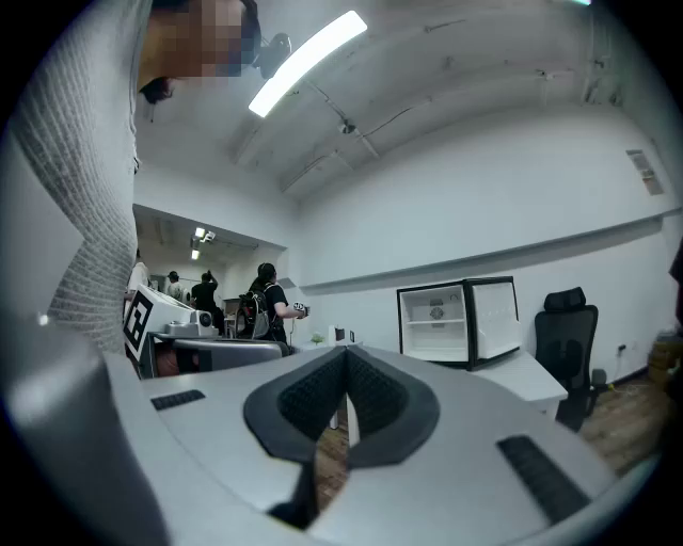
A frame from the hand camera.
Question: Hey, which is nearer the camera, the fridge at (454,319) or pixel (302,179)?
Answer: the fridge at (454,319)

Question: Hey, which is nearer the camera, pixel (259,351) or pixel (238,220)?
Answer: pixel (259,351)

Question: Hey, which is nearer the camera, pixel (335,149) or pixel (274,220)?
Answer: pixel (335,149)

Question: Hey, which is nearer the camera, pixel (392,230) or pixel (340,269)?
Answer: pixel (392,230)

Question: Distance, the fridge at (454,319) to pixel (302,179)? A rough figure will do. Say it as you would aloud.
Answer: two hundred eighty-five centimetres

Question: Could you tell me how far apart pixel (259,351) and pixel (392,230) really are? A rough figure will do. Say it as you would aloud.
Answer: one hundred seventy-seven centimetres

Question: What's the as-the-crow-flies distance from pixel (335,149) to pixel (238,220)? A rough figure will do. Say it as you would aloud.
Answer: one hundred seventy-three centimetres

